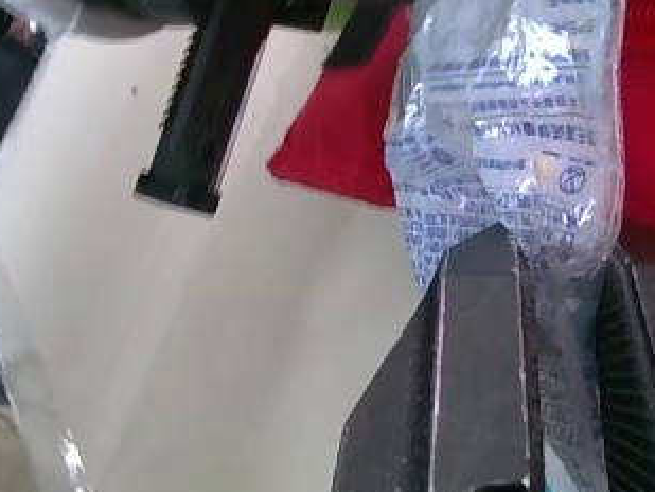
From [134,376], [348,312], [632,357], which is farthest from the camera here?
[134,376]

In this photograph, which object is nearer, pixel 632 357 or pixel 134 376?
pixel 632 357

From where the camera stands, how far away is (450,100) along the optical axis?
0.10 meters

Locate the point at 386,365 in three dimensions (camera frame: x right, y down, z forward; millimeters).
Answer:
(5, 10, 70)

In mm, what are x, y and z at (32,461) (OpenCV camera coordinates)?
(-126, 93, 387)

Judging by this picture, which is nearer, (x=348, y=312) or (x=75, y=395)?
(x=348, y=312)

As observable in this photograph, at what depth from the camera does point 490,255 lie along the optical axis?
79mm

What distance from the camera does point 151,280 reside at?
0.34m

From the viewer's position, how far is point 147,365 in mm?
328

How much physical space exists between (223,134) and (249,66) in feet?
0.05

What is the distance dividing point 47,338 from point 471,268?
385 mm

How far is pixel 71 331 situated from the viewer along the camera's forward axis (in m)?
0.41

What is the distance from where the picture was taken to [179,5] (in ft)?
0.53

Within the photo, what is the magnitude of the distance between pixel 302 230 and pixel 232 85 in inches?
3.48

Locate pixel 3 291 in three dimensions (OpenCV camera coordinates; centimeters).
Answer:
(-19.1, 2.6, 53.0)

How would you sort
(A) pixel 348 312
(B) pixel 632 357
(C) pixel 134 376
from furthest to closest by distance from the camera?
(C) pixel 134 376, (A) pixel 348 312, (B) pixel 632 357

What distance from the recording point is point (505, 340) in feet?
0.22

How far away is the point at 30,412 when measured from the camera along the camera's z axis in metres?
0.41

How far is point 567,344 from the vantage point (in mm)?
84

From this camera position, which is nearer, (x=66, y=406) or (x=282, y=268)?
(x=282, y=268)

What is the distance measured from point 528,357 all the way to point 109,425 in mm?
303

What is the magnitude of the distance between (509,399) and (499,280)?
14 millimetres
